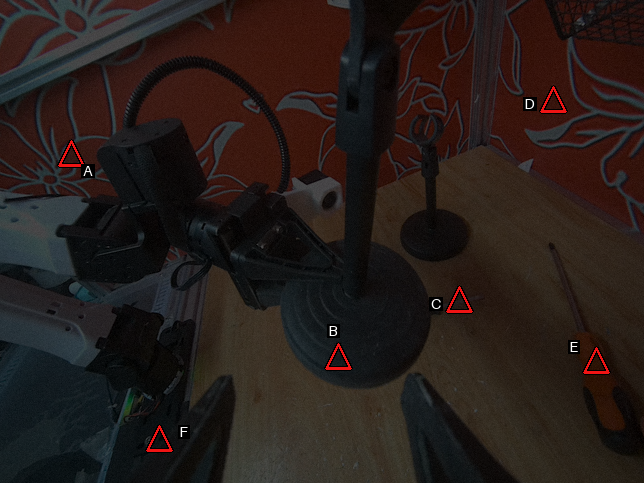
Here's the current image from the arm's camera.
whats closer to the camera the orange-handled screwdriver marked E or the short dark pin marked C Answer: The orange-handled screwdriver
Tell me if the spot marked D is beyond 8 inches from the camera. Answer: Yes
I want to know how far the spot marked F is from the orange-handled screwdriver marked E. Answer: Roughly 22.5 inches
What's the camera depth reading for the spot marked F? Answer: Roughly 16.0 inches
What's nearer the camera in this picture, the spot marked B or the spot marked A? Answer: The spot marked B
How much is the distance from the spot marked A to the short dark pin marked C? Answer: Roughly 29.2 inches
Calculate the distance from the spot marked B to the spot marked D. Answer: Roughly 23.1 inches
